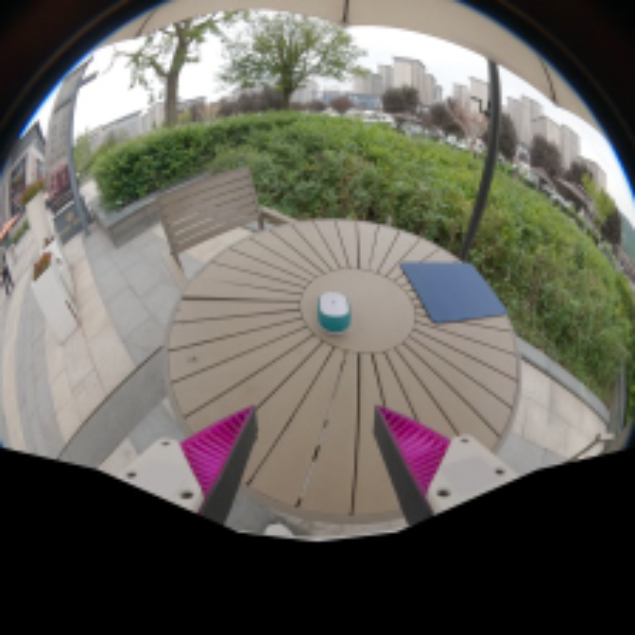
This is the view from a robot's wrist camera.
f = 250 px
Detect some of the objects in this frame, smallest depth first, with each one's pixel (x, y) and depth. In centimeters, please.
- teal and white cup: [333, 307]; 43.8 cm
- dark blue placemat: [452, 293]; 53.0 cm
- wooden bench: [211, 205]; 94.1 cm

